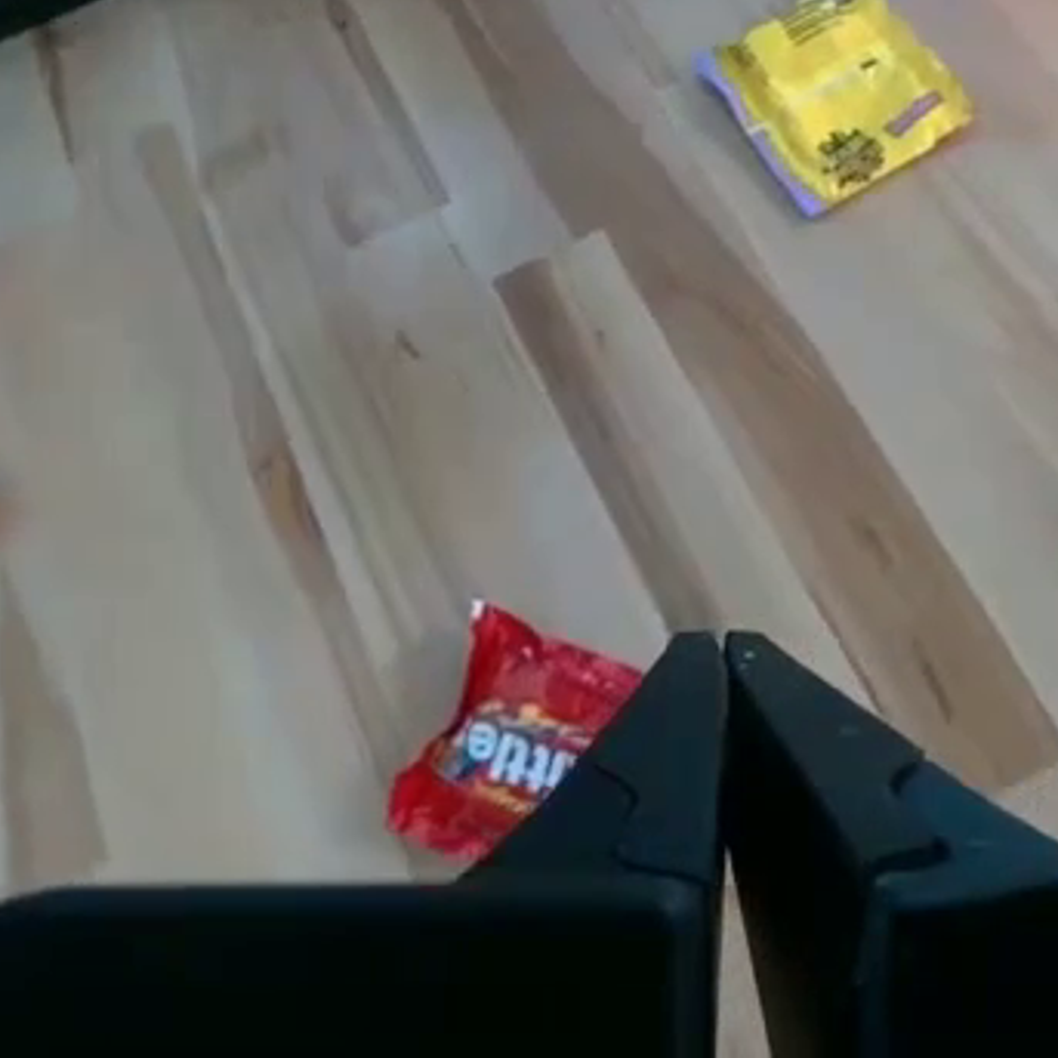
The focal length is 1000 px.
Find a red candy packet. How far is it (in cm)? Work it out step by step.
Location: (550, 689)
Opposite edges: (460, 859), (557, 642)
Size in pixels = sqrt((557 - 460)^2 + (859 - 642)^2) = 238 px
Real size ≈ 6.7 cm
Depth = focal length * real size / size in pixels = 1000 * 6.7 / 238 = 28.2 cm
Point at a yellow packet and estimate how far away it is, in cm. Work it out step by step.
Location: (846, 100)
Opposite edges: (757, 146), (911, 32)
Size in pixels = sqrt((911 - 757)^2 + (146 - 32)^2) = 192 px
Real size ≈ 7.3 cm
Depth = focal length * real size / size in pixels = 1000 * 7.3 / 192 = 38.0 cm
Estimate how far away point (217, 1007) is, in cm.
3.5
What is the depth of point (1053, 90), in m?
0.366
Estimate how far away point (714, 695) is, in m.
0.087
